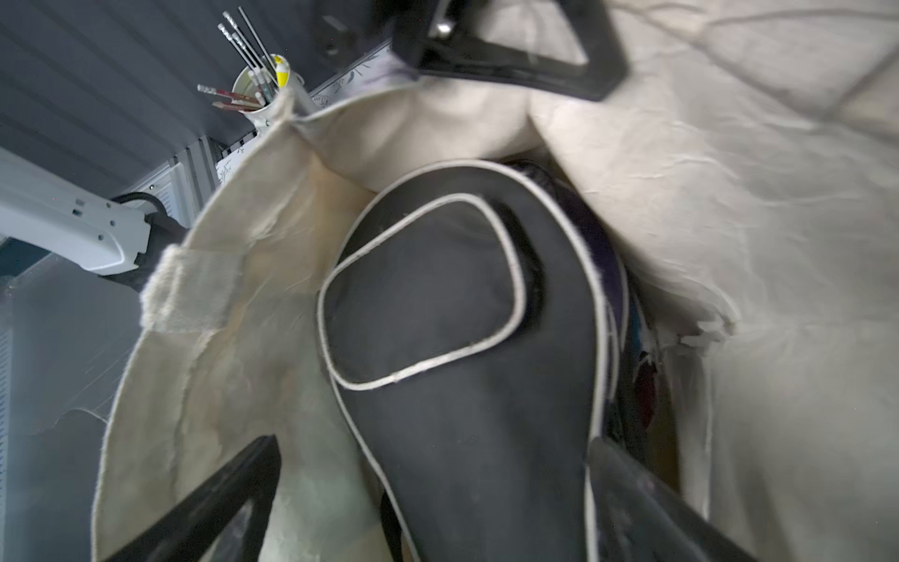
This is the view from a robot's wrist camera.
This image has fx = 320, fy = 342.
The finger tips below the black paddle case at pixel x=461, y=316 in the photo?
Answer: Yes.
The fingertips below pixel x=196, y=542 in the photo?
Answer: No.
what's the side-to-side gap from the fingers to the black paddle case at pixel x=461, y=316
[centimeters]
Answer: Right 1 centimeter.
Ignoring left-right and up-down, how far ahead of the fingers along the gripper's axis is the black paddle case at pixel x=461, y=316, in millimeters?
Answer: 74 millimeters.
